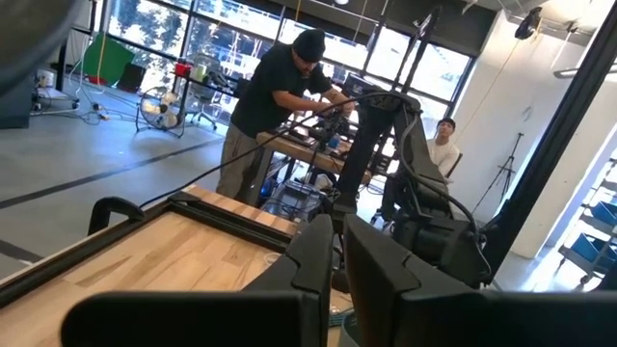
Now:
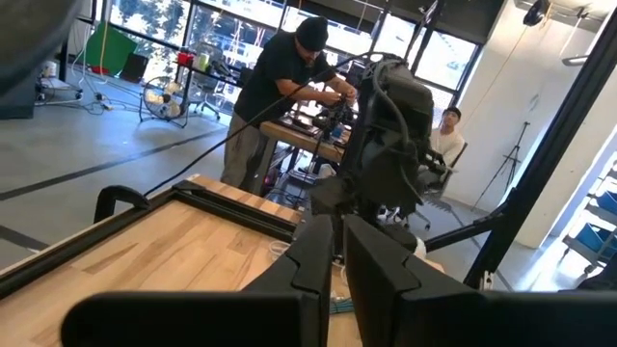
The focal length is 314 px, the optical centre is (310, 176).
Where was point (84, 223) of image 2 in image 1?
[79, 234]
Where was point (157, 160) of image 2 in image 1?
[153, 170]
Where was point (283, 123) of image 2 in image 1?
[280, 134]
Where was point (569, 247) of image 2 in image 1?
[565, 257]
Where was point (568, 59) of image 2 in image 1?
[559, 71]
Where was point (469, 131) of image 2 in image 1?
[464, 142]
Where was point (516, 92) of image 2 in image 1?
[509, 103]
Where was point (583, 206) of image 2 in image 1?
[578, 216]
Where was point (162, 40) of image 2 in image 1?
[160, 51]
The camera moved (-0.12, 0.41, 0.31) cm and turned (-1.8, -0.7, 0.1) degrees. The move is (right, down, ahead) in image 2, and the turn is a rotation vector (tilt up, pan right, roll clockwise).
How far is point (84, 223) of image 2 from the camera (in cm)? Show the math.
In image 1: (79, 234)
Lens distortion: small
With the camera's turn undone = (79, 234) rotated by (1.8, 0.7, -0.1) degrees = (86, 224)
Shift in x = 86 − 84 = 2 px, too small to triangulate
Estimated depth ≈ 190.6 cm
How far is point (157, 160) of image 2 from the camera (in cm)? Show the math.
In image 1: (153, 170)
Lens distortion: small
With the camera's turn undone = (153, 170) rotated by (1.8, 0.7, -0.1) degrees = (158, 160)
Shift in x = 158 − 157 = 1 px, too small to triangulate
Estimated depth ≈ 310.2 cm
